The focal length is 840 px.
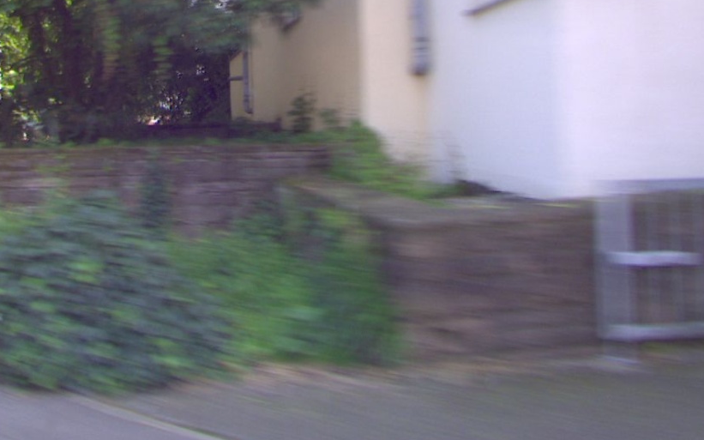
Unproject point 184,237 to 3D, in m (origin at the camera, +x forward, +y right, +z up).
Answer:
(7.48, -1.49, -0.16)

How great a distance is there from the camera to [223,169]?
787 cm

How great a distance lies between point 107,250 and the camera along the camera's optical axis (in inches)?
178

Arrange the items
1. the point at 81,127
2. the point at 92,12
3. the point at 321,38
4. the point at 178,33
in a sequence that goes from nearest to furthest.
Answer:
the point at 178,33, the point at 92,12, the point at 81,127, the point at 321,38

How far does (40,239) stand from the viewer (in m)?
4.59

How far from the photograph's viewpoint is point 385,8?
8.32 meters

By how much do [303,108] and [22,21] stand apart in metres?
3.69

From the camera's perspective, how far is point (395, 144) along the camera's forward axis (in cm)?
847

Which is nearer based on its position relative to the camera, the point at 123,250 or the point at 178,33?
the point at 123,250

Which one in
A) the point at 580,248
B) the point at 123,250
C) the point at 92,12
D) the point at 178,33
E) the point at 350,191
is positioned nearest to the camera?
the point at 123,250

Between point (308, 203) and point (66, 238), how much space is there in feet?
8.39

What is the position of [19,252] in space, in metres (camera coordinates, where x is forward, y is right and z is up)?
(4.55, -1.86, -0.20)

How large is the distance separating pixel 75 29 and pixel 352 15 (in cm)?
301

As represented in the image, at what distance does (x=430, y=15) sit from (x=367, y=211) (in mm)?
3449

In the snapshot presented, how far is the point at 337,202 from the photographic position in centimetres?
603

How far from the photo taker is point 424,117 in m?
8.51

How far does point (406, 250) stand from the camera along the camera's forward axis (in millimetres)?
4847

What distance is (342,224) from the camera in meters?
5.89

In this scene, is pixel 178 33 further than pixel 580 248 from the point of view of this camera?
Yes

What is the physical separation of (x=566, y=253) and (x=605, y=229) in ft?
0.85

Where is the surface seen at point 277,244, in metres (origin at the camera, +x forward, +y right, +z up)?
(6.85, -0.61, -0.19)

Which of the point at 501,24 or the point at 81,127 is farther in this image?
the point at 81,127

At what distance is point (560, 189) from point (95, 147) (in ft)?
15.6
